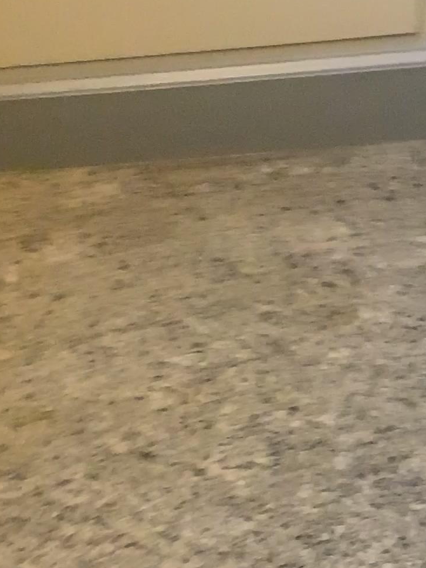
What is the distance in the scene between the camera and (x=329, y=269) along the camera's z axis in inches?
103

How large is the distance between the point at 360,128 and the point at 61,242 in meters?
1.09

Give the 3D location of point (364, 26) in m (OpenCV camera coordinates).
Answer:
(0.49, -0.82, 3.12)

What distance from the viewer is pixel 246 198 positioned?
9.96 ft

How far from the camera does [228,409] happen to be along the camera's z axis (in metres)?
2.13

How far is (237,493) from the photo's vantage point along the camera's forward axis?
1903mm

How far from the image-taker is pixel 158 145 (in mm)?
3317

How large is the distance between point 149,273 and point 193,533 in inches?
40.4

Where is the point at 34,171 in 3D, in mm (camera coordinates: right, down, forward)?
(-622, -388, 3356)

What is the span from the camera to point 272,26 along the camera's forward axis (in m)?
3.14

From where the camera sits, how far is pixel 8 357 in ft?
7.90

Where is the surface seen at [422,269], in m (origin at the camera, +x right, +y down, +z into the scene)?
(0.57, -0.04, 2.57)

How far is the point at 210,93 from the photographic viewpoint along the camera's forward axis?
3229 millimetres

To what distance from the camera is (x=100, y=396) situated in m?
2.22
